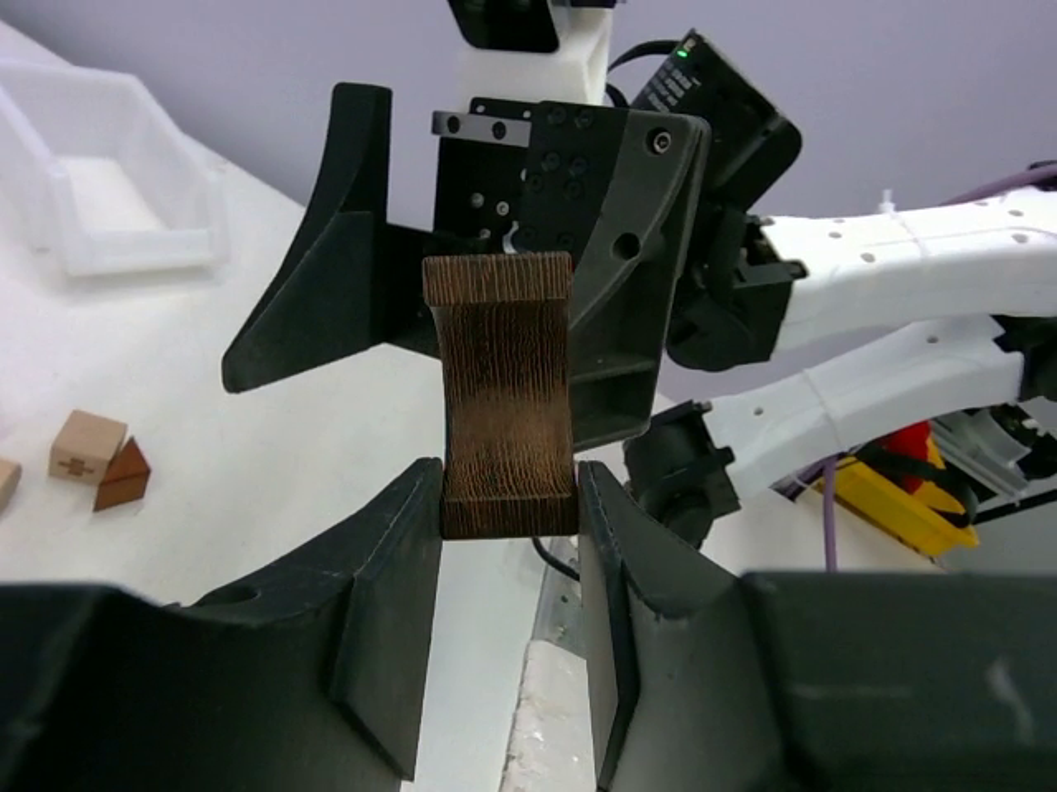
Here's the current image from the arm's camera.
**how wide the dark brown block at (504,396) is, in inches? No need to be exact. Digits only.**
1

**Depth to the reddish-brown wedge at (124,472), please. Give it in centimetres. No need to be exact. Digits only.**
37

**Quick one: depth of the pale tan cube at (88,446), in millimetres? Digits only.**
368

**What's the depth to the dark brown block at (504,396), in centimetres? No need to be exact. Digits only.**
15

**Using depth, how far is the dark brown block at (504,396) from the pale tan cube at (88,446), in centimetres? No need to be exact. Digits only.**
34

